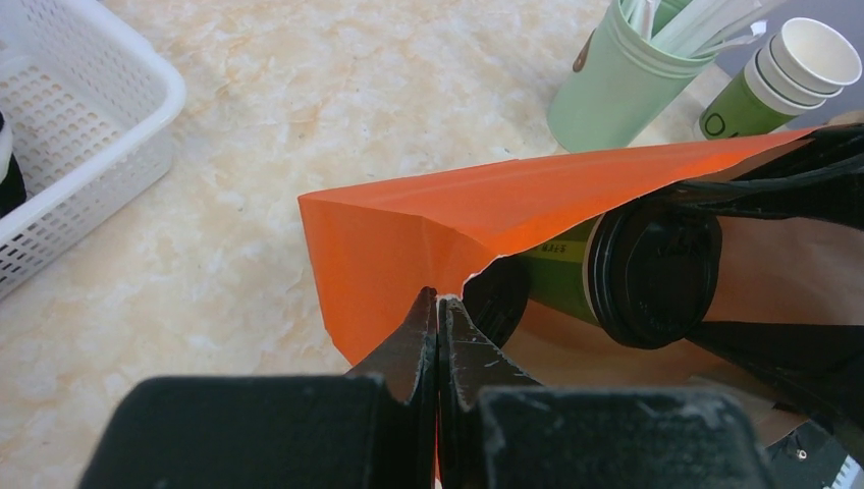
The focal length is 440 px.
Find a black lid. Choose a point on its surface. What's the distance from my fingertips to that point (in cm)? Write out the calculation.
Where the fingertips would meet: pixel (439, 301), depth ≈ 14.9 cm
Black lid: pixel (655, 245), depth ≈ 22.4 cm
Ahead = object depth − fingertip depth = 22.4 − 14.9 = 7.5 cm
Right of the fingertips ≈ 11.0 cm
Down from the fingertips ≈ -1.9 cm
Total distance = √(ahead² + right² + down²) = √(7.5² + 11.0² + (-1.9)²) = 13.4 cm
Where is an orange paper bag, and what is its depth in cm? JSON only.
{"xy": [427, 252], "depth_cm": 15.1}
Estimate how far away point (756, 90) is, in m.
0.470
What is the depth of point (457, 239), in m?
0.132
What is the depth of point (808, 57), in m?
0.434
